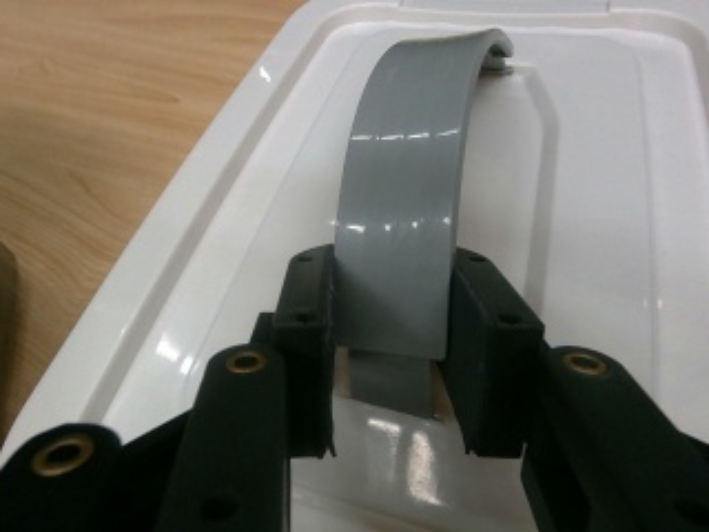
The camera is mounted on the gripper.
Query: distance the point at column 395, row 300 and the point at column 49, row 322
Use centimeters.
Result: 16.3
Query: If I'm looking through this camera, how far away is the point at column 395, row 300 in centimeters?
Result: 8.5
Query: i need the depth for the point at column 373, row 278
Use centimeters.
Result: 8.6
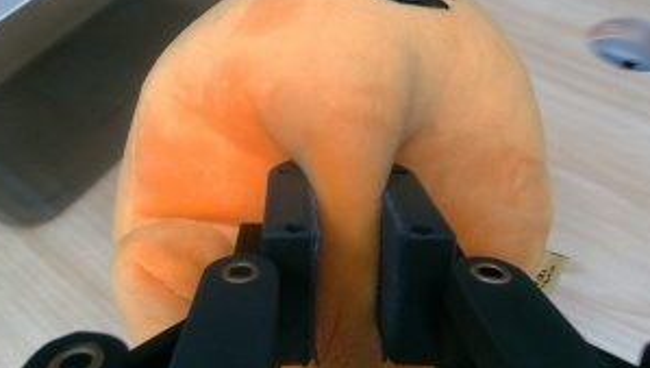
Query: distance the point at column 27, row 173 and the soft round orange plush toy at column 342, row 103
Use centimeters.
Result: 25.1
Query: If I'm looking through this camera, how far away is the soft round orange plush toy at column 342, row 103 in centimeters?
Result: 9.9
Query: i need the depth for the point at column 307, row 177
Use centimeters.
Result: 10.4
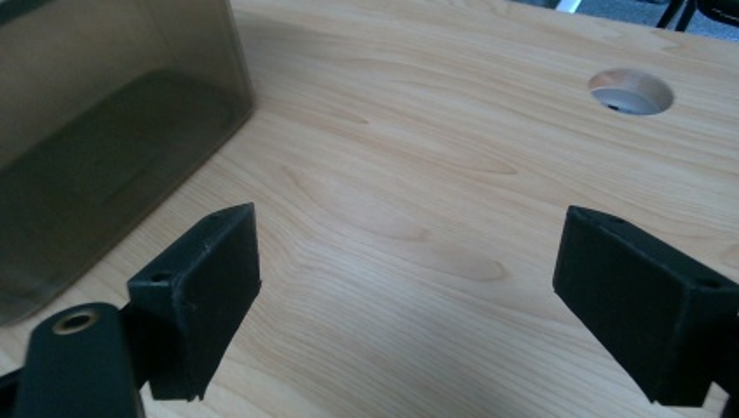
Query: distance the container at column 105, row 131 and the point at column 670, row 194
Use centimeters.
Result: 35.5
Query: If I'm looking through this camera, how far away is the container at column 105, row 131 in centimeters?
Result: 26.7
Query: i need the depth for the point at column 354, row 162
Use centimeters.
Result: 23.0
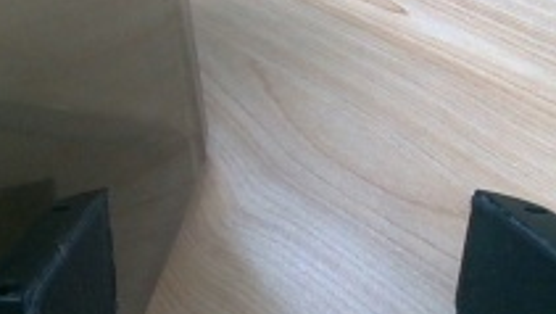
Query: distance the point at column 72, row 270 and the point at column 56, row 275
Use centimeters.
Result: 0.7
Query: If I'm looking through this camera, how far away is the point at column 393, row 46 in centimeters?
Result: 21.7
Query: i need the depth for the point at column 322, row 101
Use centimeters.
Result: 20.1
